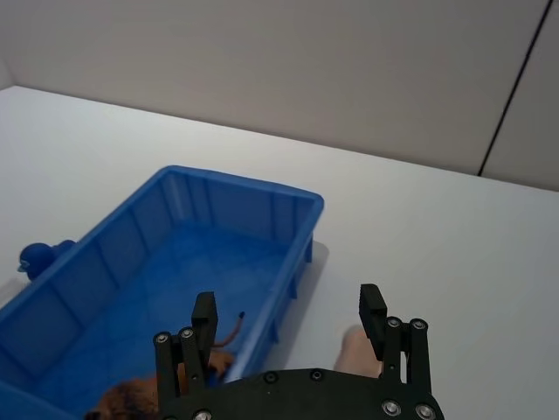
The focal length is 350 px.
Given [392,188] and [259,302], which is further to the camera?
[392,188]

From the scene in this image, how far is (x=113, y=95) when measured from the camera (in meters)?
0.67

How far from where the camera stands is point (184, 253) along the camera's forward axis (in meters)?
0.36

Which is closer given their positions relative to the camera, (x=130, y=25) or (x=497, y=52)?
(x=497, y=52)

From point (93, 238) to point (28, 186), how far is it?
0.27m

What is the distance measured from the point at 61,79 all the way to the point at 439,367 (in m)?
0.82

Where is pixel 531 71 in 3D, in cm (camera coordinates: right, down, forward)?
(27.4, -15.0, 36.7)

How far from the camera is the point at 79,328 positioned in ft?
0.94

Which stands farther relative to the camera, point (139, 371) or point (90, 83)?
point (90, 83)

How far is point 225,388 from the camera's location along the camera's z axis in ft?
0.36

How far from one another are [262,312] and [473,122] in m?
0.36

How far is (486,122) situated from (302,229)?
0.970 feet

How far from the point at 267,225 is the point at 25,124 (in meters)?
0.54

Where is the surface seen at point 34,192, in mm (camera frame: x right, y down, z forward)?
(-326, -23, 457)

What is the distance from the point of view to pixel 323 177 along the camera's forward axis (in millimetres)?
462

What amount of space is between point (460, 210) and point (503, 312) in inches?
5.43

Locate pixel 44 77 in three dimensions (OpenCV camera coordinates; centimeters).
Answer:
(-49.8, -28.3, 72.7)

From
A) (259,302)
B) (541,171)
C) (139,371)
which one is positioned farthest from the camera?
(541,171)

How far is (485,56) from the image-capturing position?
37.7 cm

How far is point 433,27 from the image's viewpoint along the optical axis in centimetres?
38.2

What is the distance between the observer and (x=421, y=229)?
0.38m

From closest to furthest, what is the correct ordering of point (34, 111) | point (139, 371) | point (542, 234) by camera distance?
point (139, 371) < point (542, 234) < point (34, 111)

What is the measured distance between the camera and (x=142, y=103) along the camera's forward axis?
647 mm
